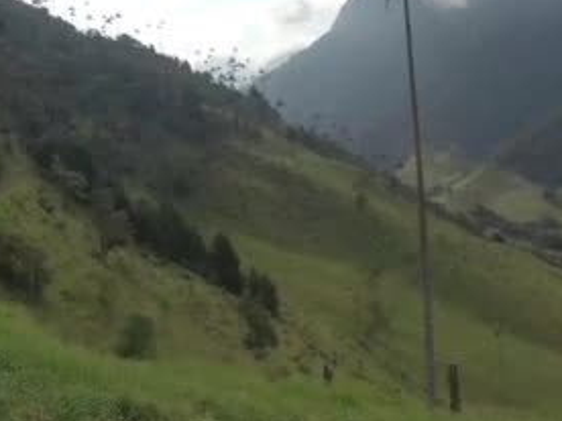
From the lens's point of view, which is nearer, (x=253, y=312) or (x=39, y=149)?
(x=253, y=312)

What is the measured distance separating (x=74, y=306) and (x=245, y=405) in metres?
26.7

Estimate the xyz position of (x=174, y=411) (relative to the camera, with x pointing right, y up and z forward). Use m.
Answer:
(-1.54, -2.91, 15.57)

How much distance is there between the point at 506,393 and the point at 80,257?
136 ft

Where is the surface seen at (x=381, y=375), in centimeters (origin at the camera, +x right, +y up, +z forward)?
(652, -1063, 6908)

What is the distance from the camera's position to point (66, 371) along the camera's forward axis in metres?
17.3

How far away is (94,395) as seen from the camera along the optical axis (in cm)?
1578

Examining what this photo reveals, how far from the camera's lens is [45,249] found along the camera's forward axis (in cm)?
4525

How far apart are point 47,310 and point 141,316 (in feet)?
16.0

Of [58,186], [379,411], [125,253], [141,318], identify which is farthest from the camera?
[58,186]

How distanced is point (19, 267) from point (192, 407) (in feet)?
79.6

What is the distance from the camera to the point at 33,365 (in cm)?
1746

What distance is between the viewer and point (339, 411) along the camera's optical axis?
59.5ft

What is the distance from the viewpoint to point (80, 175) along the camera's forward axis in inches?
2855

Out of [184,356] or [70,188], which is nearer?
[184,356]

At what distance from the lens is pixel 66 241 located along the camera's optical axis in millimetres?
50630

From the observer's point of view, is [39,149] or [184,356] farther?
[39,149]

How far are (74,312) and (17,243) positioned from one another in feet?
13.6

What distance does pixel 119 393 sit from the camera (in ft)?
52.6

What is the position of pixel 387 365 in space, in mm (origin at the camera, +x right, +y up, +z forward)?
(7603, -10970, 75957)

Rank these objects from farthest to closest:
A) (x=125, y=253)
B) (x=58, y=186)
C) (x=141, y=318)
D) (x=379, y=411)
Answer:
(x=58, y=186) → (x=125, y=253) → (x=141, y=318) → (x=379, y=411)

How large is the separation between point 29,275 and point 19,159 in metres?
28.2

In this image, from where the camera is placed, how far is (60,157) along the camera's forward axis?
257 ft
